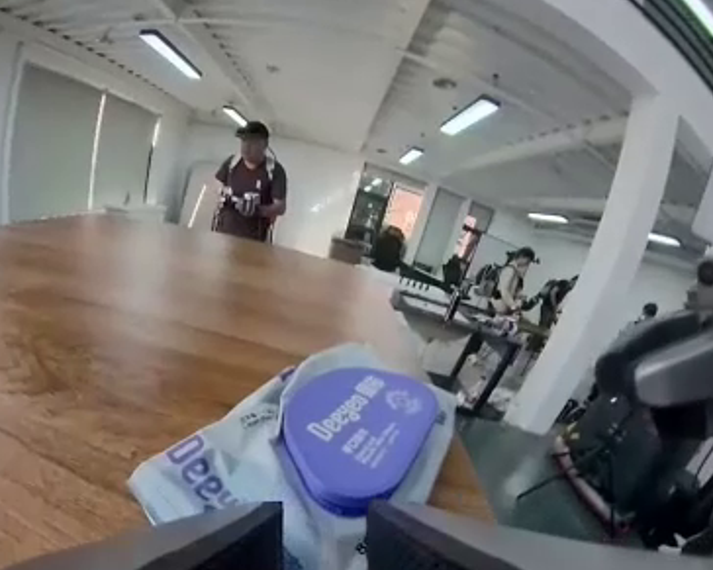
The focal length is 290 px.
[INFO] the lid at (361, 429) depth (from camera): 14.4 centimeters
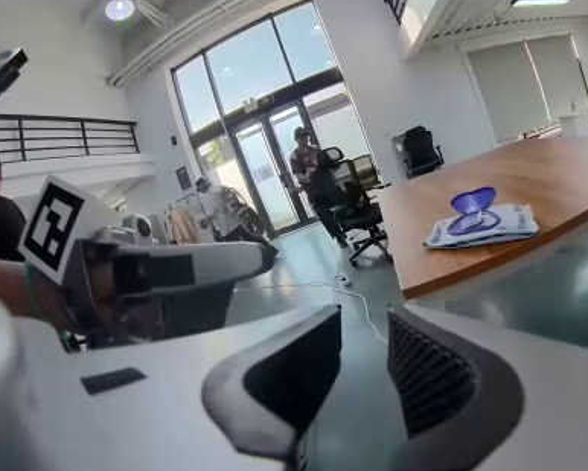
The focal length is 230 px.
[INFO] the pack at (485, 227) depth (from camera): 33.9 centimeters
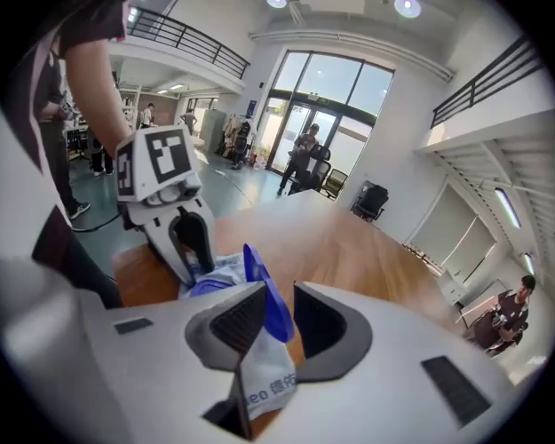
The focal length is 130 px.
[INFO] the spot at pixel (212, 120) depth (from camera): 379.3 centimeters
